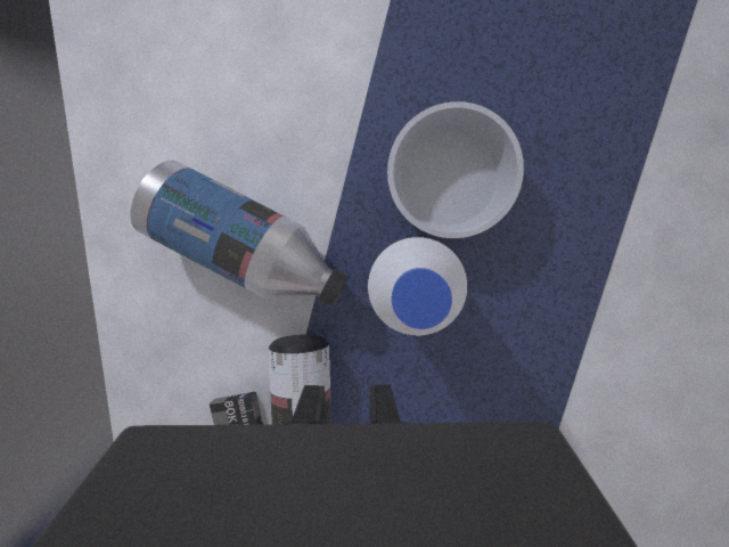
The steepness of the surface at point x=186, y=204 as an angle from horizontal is 18°.
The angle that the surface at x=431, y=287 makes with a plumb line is 90°.
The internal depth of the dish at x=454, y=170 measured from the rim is 4.1 centimetres.
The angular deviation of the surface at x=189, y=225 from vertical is 86°.
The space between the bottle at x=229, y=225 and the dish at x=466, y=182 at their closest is 6.8 centimetres.
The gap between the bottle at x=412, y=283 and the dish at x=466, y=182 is 0.5 centimetres.
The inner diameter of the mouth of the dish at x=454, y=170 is 9.7 centimetres.
